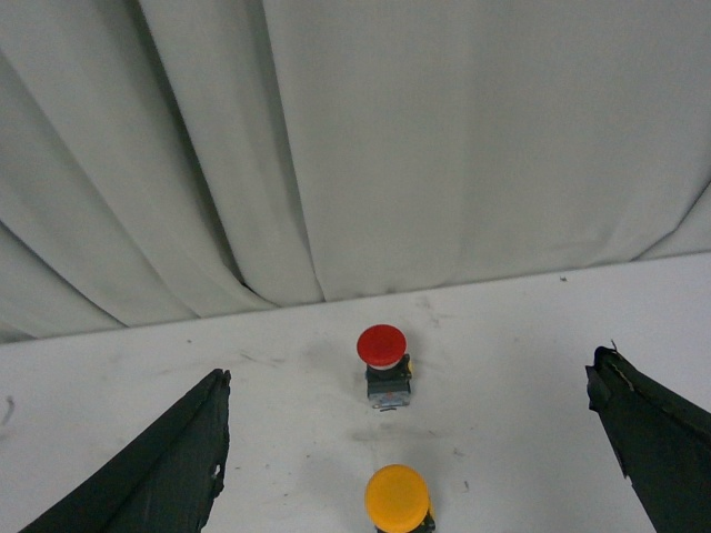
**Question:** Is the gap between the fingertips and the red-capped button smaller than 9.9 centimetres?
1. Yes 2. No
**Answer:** 2

